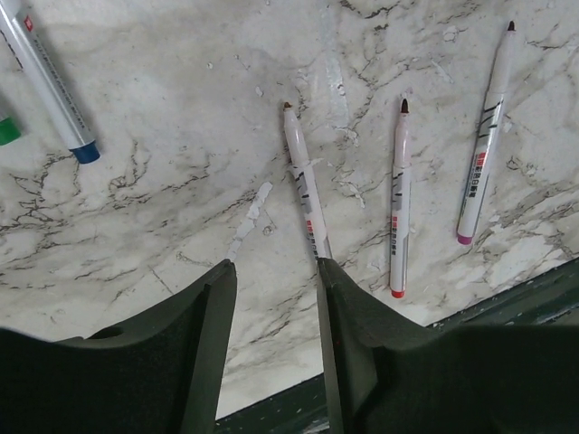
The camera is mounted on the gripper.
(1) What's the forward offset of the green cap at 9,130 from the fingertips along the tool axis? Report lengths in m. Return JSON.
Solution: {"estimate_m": 0.03}
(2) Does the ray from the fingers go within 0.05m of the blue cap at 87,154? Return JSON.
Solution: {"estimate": false}
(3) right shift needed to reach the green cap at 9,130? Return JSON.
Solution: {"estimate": false}
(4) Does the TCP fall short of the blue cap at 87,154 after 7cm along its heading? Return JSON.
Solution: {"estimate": false}
